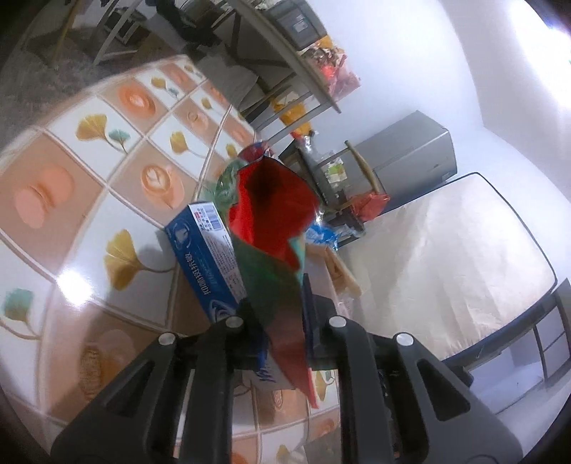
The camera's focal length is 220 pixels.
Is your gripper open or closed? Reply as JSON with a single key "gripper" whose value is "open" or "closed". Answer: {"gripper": "closed"}
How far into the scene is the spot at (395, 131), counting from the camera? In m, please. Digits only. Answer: 1.97
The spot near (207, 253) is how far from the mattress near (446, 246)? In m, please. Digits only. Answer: 1.88
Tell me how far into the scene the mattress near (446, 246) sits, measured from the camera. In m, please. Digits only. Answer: 1.45
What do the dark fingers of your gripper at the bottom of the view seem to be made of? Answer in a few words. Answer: Black plastic or rubber
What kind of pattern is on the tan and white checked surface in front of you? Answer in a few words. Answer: Squares with leaf-like motifs
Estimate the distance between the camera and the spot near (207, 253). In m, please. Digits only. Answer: 0.18
